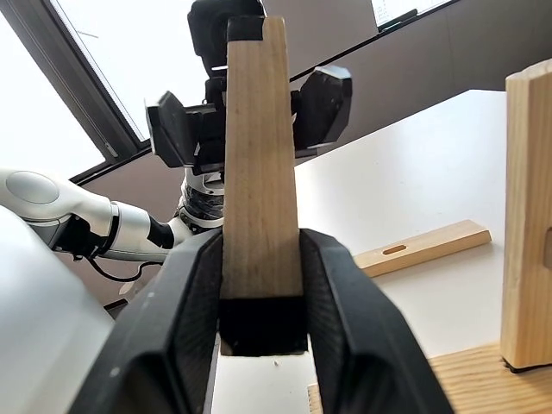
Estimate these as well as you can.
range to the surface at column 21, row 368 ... 0.204 m.
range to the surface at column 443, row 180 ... 0.474 m.
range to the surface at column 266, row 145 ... 0.115 m.
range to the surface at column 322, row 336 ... 0.070 m.
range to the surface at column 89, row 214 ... 0.321 m.
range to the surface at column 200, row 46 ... 0.186 m.
